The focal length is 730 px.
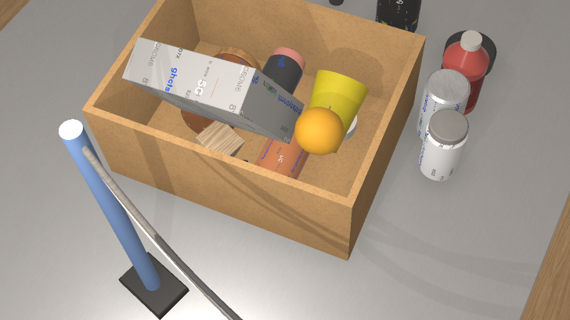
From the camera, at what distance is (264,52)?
1.233 meters

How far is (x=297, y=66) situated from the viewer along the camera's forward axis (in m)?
1.124

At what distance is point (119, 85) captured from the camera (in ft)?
3.495

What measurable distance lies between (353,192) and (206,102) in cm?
21.7

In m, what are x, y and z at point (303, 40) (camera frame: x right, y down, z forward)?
(0.029, -0.191, 1.160)

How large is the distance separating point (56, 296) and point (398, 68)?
61.0 centimetres

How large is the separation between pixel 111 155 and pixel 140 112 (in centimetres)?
9.5

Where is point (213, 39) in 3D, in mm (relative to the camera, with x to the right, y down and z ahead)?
(-124, -209, 1263)

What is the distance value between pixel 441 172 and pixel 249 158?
298mm

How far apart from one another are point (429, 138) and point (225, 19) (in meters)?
0.396

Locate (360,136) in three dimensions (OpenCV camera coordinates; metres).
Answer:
(0.121, -0.038, 1.166)

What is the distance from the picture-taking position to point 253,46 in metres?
1.231

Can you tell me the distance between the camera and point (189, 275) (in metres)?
0.768

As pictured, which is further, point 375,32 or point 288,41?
point 288,41

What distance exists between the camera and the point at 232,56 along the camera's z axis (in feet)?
3.778

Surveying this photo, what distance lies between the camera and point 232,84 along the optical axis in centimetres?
90.2

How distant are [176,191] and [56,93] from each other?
30.3 cm

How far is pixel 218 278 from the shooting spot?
41.55 inches

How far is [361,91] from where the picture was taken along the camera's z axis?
1057 millimetres

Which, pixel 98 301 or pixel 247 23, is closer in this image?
pixel 98 301
